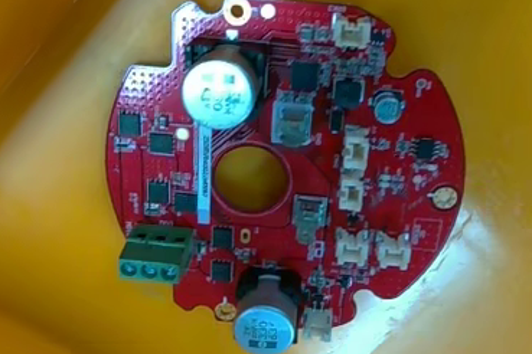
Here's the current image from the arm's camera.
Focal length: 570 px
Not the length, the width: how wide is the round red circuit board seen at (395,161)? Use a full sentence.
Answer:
In reality, the round red circuit board seen at (395,161) is 9.2 centimeters wide.
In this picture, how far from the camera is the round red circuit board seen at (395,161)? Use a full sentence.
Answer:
The distance between the lens and the round red circuit board seen at (395,161) is 14.0 centimeters.
